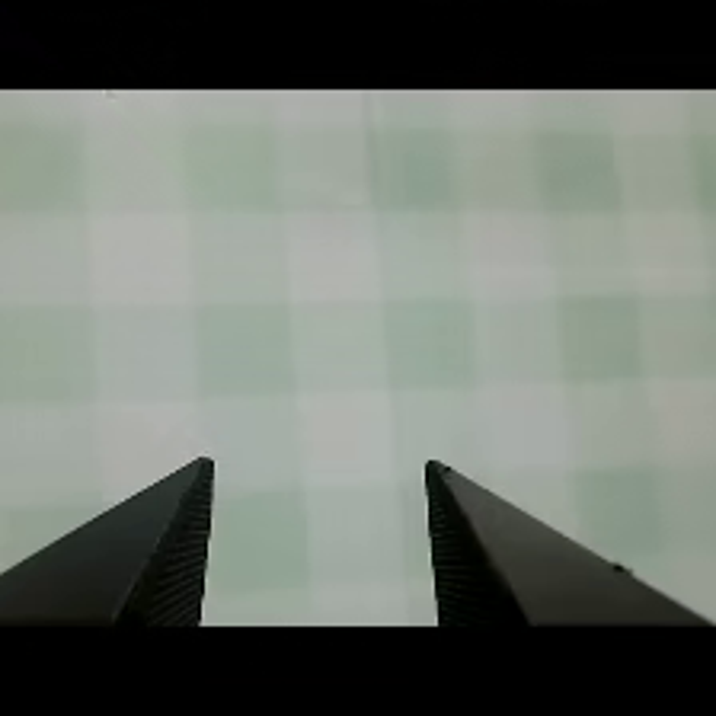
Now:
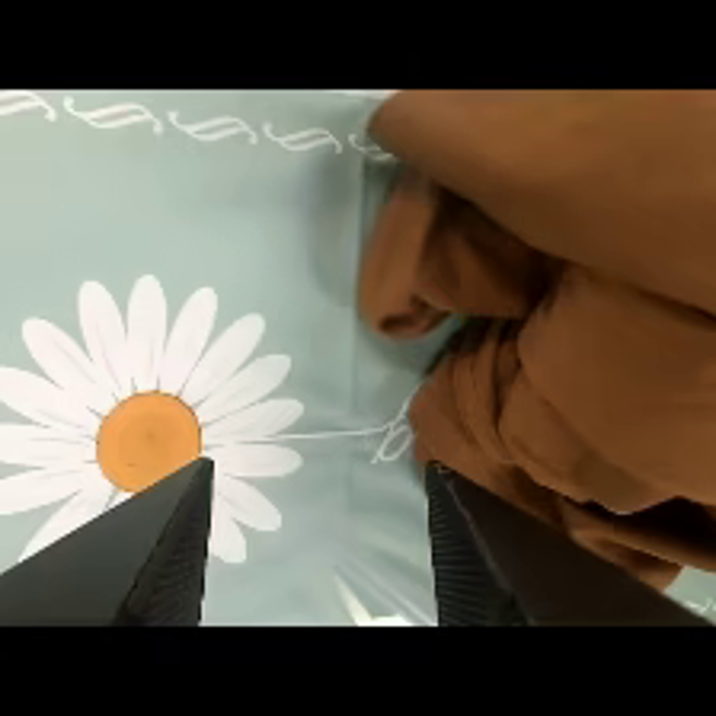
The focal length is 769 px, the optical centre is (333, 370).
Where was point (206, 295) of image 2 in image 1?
out of view
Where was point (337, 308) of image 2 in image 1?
out of view
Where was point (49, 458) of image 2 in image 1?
out of view
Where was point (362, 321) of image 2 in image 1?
out of view
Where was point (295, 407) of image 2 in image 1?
out of view
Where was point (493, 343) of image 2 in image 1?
out of view
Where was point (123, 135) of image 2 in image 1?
out of view
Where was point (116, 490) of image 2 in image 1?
out of view
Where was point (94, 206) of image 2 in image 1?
out of view
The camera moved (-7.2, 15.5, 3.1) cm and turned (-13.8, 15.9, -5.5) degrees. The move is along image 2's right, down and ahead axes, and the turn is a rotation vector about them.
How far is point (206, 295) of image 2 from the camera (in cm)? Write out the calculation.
Match in image 1: out of view, so can't triangulate
Depth ≈ 27.9 cm
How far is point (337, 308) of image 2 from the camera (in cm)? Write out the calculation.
Match in image 1: out of view, so can't triangulate
Depth ≈ 30.3 cm
